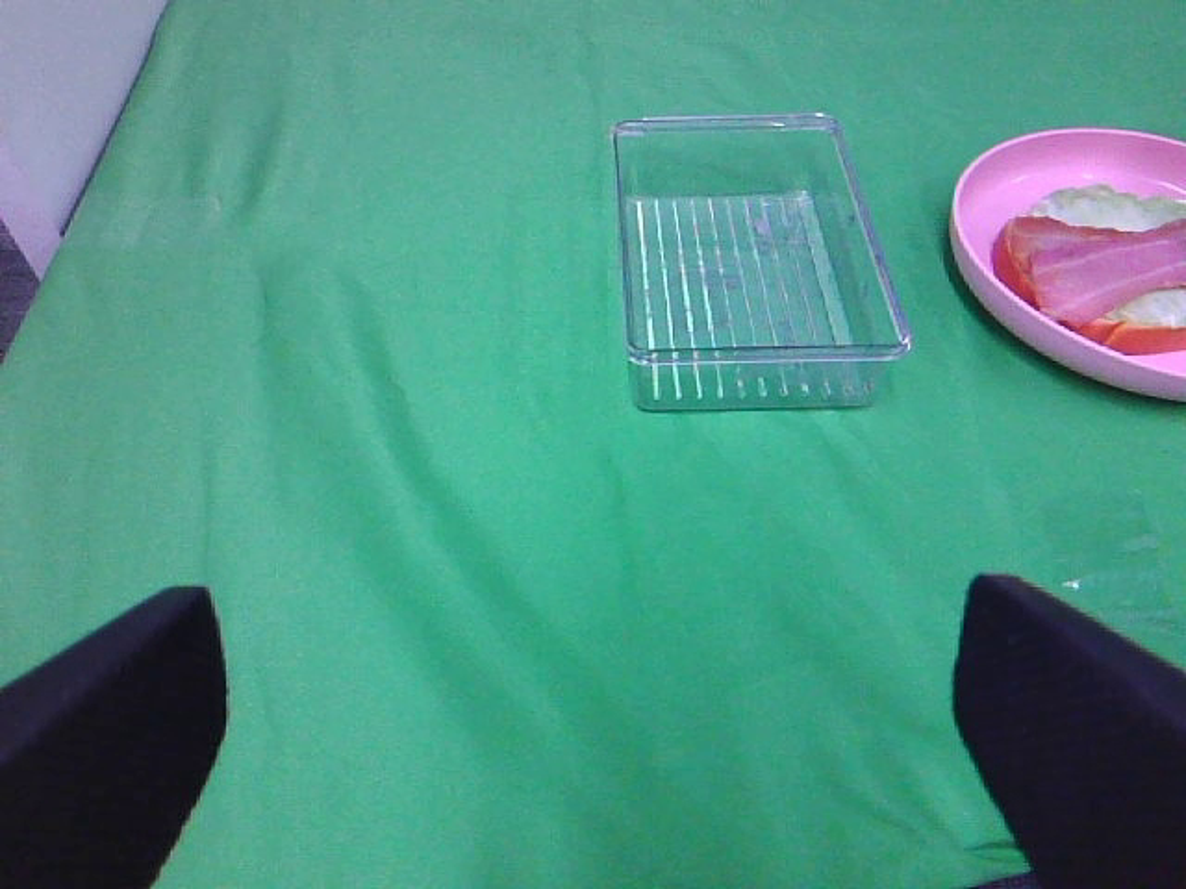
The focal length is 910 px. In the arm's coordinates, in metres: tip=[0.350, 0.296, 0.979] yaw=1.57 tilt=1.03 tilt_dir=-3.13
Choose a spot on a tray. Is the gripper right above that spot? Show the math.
Tray: pixel (751, 260)
Spot straight below the gripper: below the image
Error right in the image: about 0.098 m
Error up in the image: about 0.348 m
Image right, in the arm's axes = (cos(yaw), sin(yaw)) = (cos(1.57), sin(1.57)) = (0.001, 1.000)
Image up, in the arm's axes = (-sin(yaw), cos(yaw)) = (-1.000, 0.001)
Move = error right * image right + error up * image up = 0.098 * (0.001, 1.000) + 0.348 * (-1.000, 0.001) = (-0.348, 0.098) m
Target = tip + move = (0.350, 0.296) + (-0.348, 0.098) = (0.002, 0.394) m
Length of the move = sqrt((-0.348)^2 + 0.098^2) = 0.362 m
Lined up (within 0.02 m)? 0.362 >= 0.02, so no
